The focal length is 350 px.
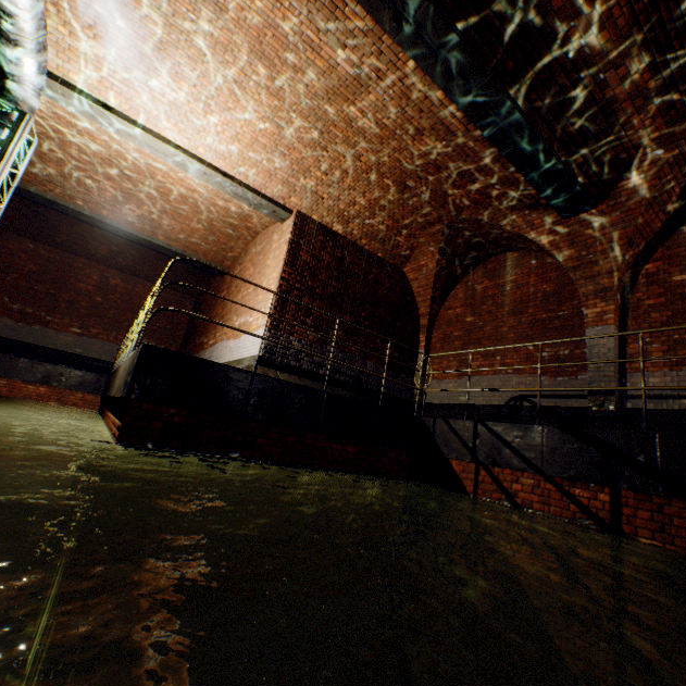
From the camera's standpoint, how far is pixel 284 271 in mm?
8109

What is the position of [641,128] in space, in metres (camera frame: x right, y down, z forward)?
(4.62, -3.31, 5.36)

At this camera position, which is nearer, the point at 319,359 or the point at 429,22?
the point at 429,22

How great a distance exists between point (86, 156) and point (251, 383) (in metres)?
7.95

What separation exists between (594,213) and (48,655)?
10.1 meters

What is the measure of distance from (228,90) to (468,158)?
4415 millimetres

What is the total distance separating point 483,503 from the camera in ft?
17.9

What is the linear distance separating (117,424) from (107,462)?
51 centimetres

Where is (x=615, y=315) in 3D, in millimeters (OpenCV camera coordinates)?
(5241, -522, 6656)

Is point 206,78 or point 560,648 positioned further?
point 206,78

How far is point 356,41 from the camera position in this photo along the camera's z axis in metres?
4.84

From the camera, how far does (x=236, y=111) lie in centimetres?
646

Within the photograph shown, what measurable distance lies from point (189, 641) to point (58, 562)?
3.36 metres

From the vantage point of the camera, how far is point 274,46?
526 centimetres

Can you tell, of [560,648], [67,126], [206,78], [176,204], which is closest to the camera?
[560,648]

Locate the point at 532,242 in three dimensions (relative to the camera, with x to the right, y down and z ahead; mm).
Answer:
(4293, -2269, 7880)

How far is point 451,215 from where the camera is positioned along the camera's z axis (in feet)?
27.0

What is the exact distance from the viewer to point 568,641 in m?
4.15

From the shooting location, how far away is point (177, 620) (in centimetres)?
415

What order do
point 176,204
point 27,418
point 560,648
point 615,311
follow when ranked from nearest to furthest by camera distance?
point 560,648
point 615,311
point 176,204
point 27,418

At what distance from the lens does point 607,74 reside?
4737 mm

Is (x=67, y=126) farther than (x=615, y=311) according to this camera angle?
Yes

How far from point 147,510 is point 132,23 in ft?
23.0
